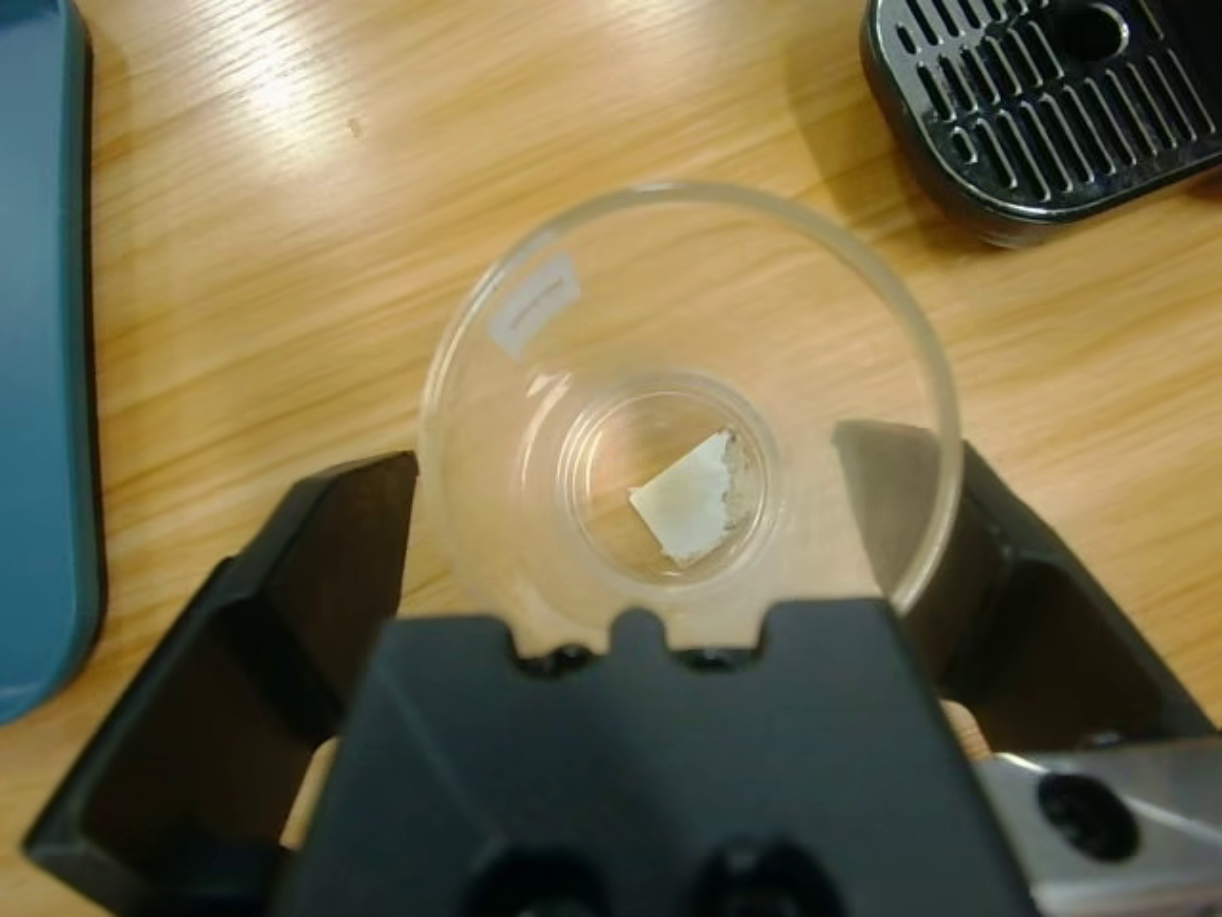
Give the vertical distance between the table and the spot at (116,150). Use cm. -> 0.0 centimetres
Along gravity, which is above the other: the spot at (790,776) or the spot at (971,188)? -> the spot at (790,776)
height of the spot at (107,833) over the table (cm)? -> 10.4 centimetres
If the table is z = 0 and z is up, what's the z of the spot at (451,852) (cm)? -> 11.4 centimetres
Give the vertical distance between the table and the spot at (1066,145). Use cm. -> 2.3 centimetres
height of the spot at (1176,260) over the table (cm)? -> 0.0 centimetres
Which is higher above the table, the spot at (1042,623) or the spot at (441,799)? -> the spot at (441,799)
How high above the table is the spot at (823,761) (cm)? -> 11.0 centimetres
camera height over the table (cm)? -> 15.6 centimetres
